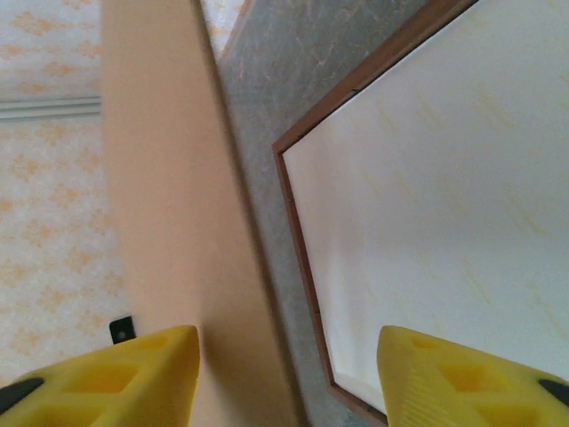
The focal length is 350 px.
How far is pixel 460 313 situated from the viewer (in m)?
0.245

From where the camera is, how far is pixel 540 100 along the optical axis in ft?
0.563

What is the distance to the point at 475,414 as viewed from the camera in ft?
0.182

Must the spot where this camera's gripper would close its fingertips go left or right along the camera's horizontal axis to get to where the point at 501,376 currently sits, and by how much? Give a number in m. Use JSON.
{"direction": "right", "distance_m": 0.040}

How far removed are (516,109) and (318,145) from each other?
21.8cm

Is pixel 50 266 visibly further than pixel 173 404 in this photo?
Yes

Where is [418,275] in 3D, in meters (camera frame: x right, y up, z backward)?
(0.104, -0.052, -0.277)

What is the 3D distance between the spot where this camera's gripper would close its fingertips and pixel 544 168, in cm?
16.5

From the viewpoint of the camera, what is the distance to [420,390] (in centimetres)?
6.5

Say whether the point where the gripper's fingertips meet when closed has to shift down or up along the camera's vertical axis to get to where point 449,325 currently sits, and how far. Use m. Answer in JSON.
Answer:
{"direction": "down", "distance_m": 0.050}

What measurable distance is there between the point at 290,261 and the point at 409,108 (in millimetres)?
326

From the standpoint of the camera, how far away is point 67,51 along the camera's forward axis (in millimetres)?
572

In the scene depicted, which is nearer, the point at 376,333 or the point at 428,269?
the point at 428,269

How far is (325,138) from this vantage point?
36.6 centimetres

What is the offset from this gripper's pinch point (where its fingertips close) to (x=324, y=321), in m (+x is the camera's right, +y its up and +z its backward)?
(0.047, -0.110, -0.361)

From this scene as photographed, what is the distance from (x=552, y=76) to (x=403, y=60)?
10.5 cm

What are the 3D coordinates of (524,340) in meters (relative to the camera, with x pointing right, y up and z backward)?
(0.140, -0.077, -0.203)

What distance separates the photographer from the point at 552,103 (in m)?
0.167

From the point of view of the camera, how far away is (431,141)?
0.787ft

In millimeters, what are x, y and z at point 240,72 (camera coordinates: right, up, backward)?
(-79, 230, -577)

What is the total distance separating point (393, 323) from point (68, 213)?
0.733m

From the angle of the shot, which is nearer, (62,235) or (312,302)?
(312,302)

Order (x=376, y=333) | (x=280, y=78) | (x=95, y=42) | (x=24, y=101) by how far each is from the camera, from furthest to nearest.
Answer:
1. (x=24, y=101)
2. (x=95, y=42)
3. (x=280, y=78)
4. (x=376, y=333)

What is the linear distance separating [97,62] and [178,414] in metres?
0.714

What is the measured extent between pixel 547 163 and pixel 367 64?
150 millimetres

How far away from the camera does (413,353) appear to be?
0.240 feet

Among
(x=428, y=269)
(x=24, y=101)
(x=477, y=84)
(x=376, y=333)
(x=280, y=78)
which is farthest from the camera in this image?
(x=24, y=101)
